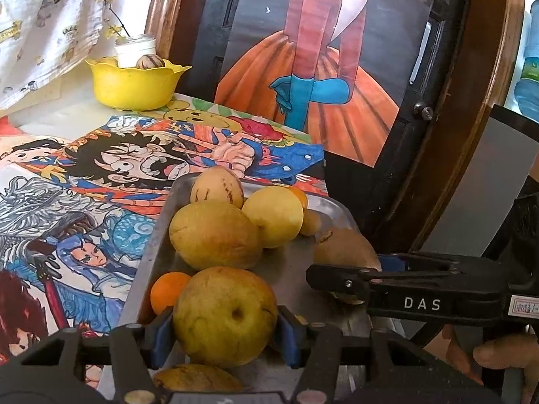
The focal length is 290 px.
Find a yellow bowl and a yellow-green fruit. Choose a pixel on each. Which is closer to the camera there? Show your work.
Yellow bowl: at (125, 89), depth ≈ 46.7 cm
Yellow-green fruit: at (224, 314), depth ≈ 11.4 cm
Compare the depths: 11.4 < 46.7
Answer: yellow-green fruit
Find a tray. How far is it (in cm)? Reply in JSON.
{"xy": [281, 267], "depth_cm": 24.6}
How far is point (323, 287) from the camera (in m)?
0.189
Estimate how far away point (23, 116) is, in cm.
38.6
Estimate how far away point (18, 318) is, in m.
0.142
